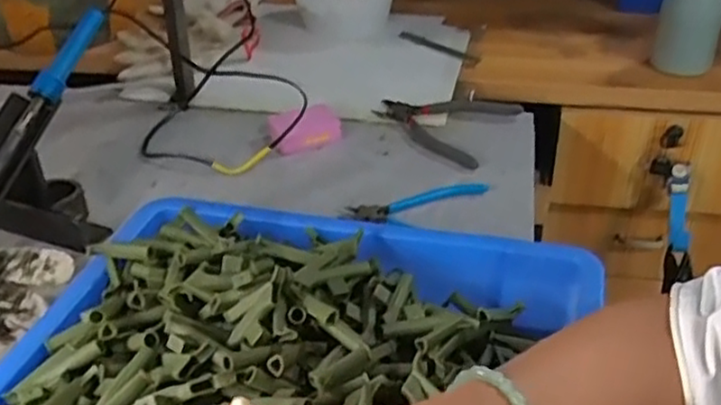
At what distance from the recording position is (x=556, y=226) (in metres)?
1.050

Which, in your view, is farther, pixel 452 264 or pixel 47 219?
pixel 47 219

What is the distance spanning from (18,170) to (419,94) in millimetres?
525

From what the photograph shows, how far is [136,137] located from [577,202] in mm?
608

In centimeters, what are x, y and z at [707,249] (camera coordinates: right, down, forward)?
(54.1, 7.3, 104.1)

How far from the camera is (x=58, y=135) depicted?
882 mm

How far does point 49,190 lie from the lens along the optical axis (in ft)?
2.328

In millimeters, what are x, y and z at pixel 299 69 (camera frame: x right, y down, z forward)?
(-87, -190, 1013)

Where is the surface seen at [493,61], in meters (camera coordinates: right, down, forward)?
(0.188, -0.199, 0.977)

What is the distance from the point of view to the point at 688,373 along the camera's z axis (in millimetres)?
343

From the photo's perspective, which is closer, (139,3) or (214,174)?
(214,174)

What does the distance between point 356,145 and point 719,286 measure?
543 mm

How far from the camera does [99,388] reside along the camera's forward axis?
1.390 ft

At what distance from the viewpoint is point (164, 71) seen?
978mm

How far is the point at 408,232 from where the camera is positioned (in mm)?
545

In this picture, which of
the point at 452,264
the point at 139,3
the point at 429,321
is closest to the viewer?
the point at 429,321

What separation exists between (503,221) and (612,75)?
1.104ft

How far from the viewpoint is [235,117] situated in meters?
0.915

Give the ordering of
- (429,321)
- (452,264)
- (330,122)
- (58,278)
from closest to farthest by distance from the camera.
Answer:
(429,321) → (452,264) → (58,278) → (330,122)

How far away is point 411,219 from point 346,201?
0.106 meters

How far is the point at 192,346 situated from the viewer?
42.8cm

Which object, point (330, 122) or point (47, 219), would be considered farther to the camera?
point (330, 122)

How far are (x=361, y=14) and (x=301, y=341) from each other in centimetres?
69.4
